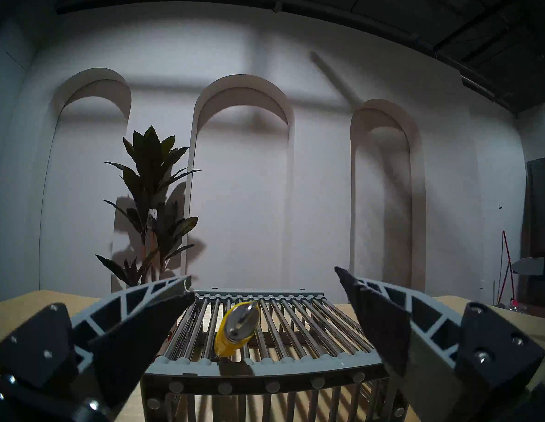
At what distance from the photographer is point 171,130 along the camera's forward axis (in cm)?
161.7

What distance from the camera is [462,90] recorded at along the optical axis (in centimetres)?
227.0

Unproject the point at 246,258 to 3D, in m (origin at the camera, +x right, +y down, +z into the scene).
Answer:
(-0.215, 0.390, 1.828)

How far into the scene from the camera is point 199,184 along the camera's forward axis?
1813mm

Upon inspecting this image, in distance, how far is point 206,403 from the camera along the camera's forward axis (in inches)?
8.02

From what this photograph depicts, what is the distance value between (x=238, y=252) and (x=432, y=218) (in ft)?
5.921

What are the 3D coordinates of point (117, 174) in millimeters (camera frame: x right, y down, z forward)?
(-1237, -298, 1674)

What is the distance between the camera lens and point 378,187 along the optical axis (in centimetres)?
211.0

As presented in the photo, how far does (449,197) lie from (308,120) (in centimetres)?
159.4

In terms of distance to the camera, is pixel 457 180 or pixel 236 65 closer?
pixel 236 65

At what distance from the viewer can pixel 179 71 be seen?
166.8cm

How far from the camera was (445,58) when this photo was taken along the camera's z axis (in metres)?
2.294

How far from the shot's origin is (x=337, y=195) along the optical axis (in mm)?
1812

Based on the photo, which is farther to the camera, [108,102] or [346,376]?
[108,102]

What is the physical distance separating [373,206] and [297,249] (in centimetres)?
90.4

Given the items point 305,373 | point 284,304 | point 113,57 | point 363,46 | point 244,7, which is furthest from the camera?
point 363,46

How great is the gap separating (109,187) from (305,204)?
1.561 meters

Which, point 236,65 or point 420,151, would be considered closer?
point 236,65

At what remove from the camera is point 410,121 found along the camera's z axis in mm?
2072

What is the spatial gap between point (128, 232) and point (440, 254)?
265.5cm

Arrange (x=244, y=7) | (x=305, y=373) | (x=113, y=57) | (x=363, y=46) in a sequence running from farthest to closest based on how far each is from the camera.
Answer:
(x=363, y=46) > (x=244, y=7) > (x=113, y=57) > (x=305, y=373)

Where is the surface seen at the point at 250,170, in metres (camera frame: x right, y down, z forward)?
(-0.188, -0.343, 1.896)

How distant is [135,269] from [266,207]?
1066 millimetres
